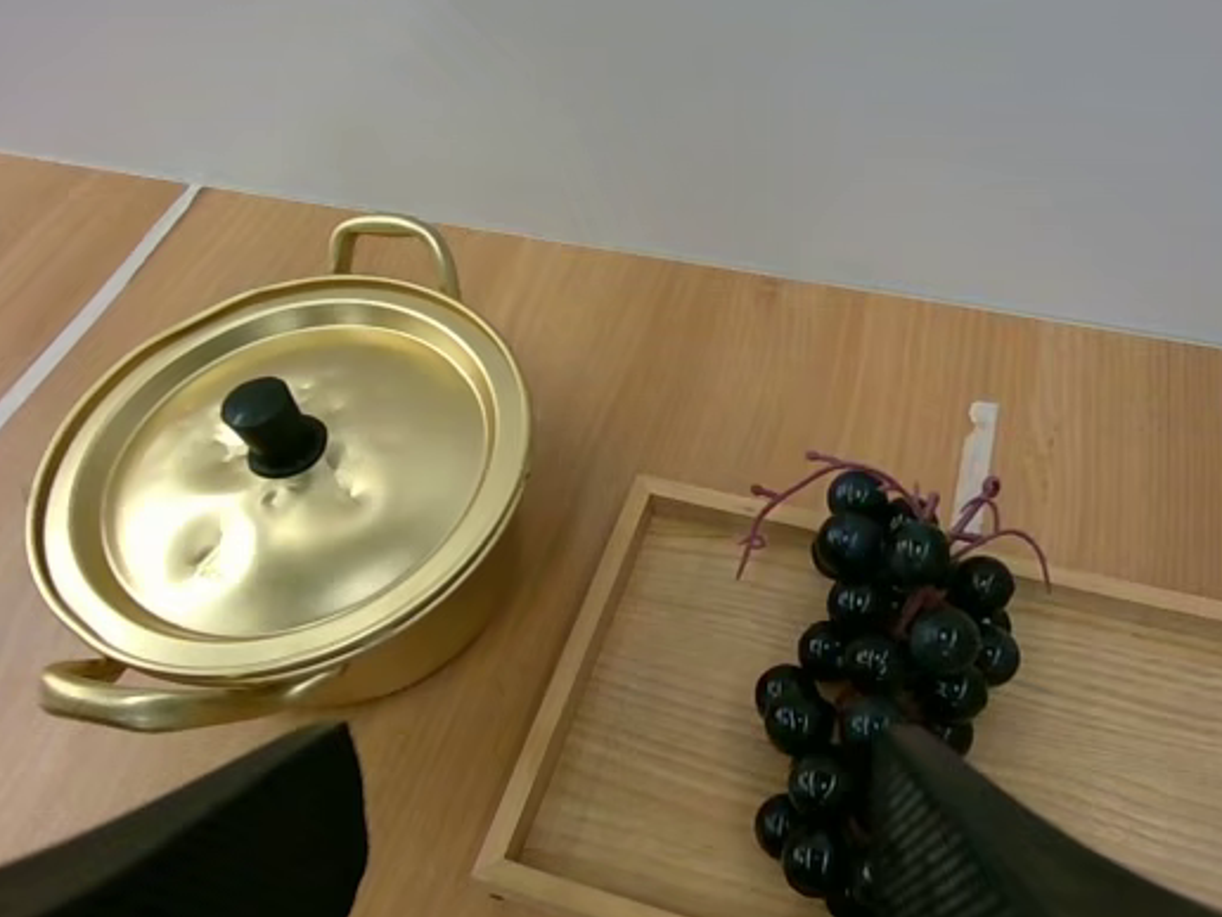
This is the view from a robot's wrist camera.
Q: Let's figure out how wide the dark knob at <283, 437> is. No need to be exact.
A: 2 cm
